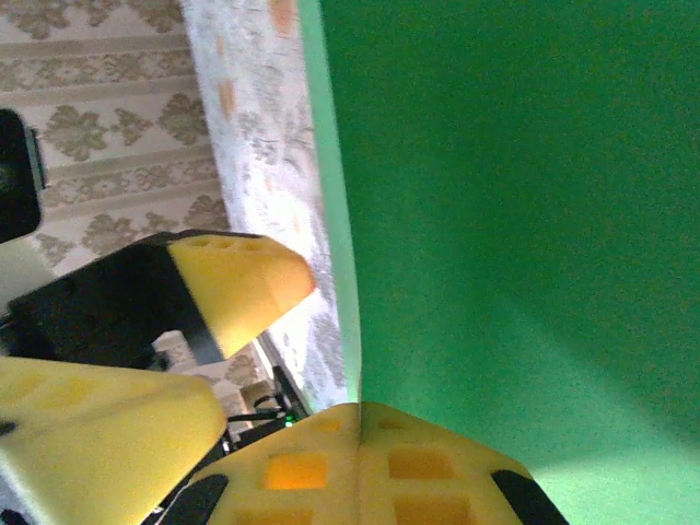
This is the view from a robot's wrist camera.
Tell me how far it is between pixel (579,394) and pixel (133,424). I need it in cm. 10.0 cm
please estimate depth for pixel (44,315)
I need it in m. 0.143 m
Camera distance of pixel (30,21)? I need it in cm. 48.3 cm
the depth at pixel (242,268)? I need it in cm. 17.6 cm
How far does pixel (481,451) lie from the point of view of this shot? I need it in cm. 6.8 cm
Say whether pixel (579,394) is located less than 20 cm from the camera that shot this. yes
